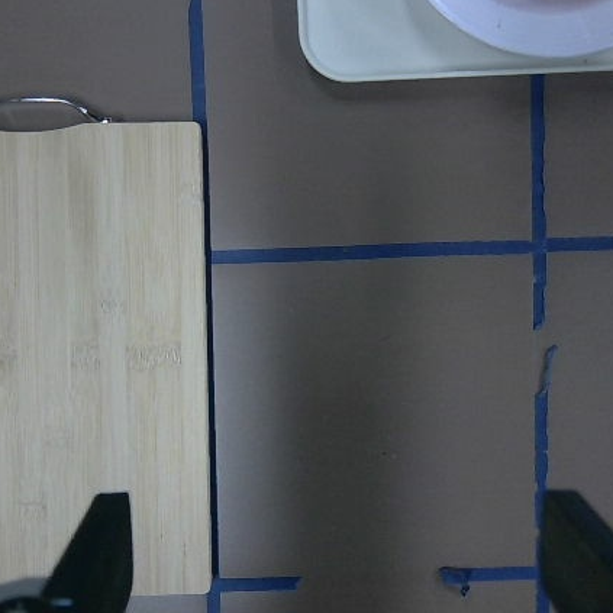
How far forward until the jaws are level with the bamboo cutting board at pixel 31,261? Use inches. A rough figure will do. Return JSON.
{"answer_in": 12}

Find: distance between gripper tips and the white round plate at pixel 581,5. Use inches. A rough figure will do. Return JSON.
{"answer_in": 18}

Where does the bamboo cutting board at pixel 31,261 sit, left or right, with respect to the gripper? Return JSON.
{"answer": "left"}

